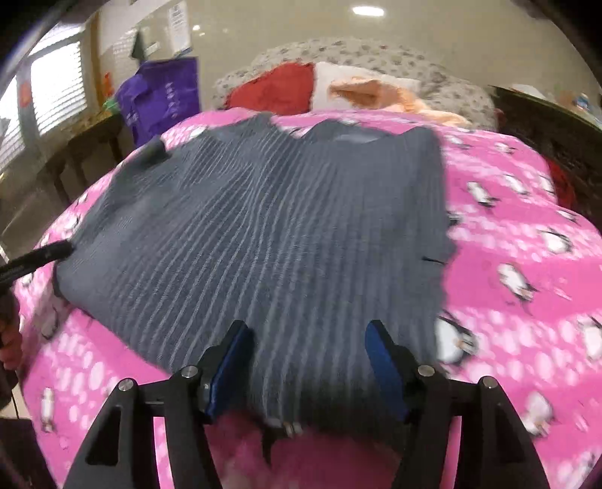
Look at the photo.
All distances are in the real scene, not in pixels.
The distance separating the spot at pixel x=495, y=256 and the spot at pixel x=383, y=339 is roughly 0.17m.
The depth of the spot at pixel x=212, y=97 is 0.88m.
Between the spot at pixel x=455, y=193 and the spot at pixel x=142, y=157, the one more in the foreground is the spot at pixel x=455, y=193.
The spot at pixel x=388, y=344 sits 0.09m from the camera.
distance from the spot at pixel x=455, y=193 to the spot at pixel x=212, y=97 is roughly 1.20m
